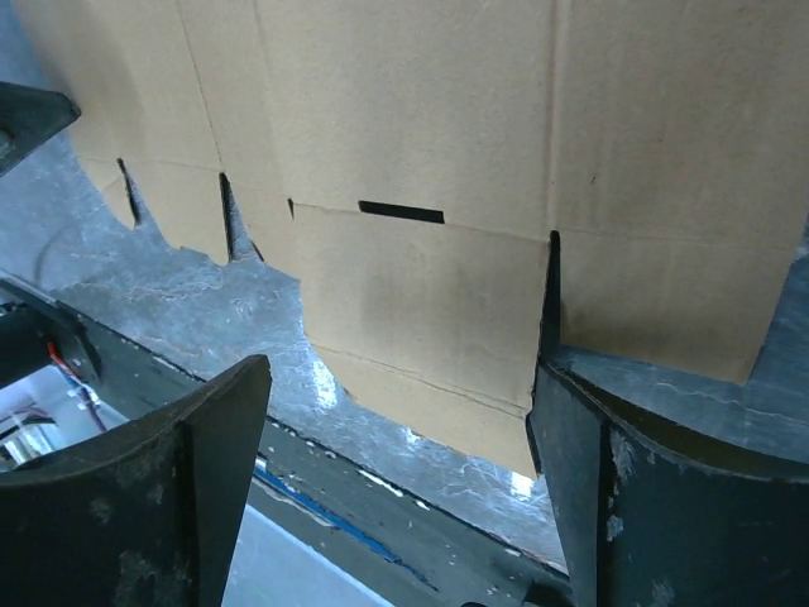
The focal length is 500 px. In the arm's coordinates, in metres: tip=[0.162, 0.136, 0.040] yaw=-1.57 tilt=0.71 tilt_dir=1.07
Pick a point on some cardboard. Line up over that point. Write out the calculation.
Cardboard: pixel (636, 127)
Where the gripper would land: (447, 319)
Gap right in the image ≈ 0.046 m
Gap up in the image ≈ 0.070 m
Image right, in the arm's axes = (cos(yaw), sin(yaw)) = (cos(-1.57), sin(-1.57)) = (0.001, -1.000)
Image up, in the arm's axes = (-sin(yaw), cos(yaw)) = (1.000, 0.001)
Move = gap right · image right + gap up · image up = 0.046 · (0.001, -1.000) + 0.070 · (1.000, 0.001) = (0.070, -0.046) m
Goal = tip + move = (0.162, 0.136) + (0.070, -0.046) = (0.232, 0.090) m
Length of the move = √(0.070² + (-0.046)²) = 0.084 m
Already lined up (within 0.02 m)? 0.084 ≥ 0.02, so no
